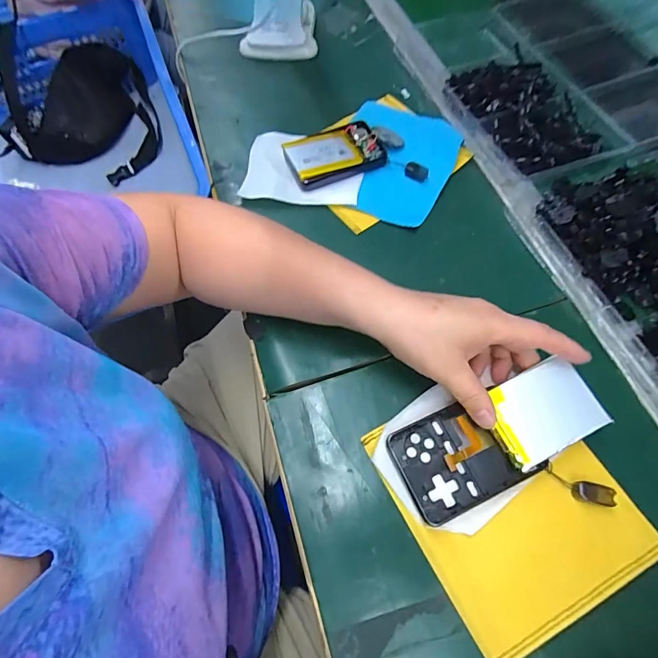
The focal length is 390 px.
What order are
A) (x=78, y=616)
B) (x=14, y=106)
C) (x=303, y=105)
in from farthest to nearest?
(x=14, y=106) > (x=303, y=105) > (x=78, y=616)

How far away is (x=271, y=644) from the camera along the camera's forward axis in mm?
404

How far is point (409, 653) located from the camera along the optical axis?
266 mm

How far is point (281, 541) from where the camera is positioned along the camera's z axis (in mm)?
574

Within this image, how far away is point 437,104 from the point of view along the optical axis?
49.8cm

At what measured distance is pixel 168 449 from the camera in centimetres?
28.3

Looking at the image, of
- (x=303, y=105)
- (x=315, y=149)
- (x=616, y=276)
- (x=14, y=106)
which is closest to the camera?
(x=616, y=276)

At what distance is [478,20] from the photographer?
1.853 feet

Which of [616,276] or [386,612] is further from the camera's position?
[616,276]

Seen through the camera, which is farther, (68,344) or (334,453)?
(334,453)

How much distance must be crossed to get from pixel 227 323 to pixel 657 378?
0.502 metres

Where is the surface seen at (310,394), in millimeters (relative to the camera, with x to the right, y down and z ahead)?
(-17, 57, 347)

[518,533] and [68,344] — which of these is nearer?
[68,344]

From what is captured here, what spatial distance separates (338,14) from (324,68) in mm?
126

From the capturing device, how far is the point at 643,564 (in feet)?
0.903

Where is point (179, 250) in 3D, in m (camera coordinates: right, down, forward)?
(-0.130, -0.068, 0.341)

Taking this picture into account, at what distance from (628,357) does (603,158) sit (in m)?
0.228

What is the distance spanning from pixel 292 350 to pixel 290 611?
30.7cm

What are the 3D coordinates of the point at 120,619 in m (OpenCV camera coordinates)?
(-0.108, 0.150, 0.204)

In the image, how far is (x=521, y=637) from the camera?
0.861ft

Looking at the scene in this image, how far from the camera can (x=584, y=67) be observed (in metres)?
0.578

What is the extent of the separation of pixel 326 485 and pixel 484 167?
1.249 feet

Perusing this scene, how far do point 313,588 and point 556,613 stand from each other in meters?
0.166
